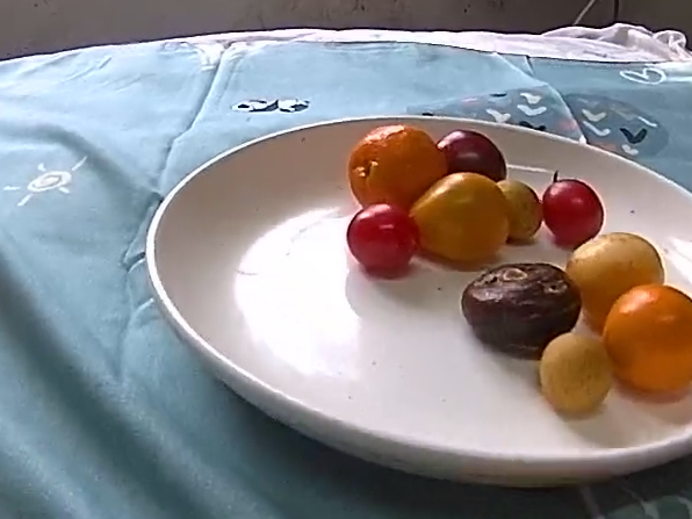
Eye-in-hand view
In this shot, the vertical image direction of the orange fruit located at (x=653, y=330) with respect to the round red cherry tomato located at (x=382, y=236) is down.
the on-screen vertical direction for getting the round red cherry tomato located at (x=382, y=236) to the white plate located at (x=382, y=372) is down
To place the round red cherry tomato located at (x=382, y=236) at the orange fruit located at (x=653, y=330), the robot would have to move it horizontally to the right in the image.
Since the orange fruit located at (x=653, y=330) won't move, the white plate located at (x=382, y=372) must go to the right in the image to meet it.
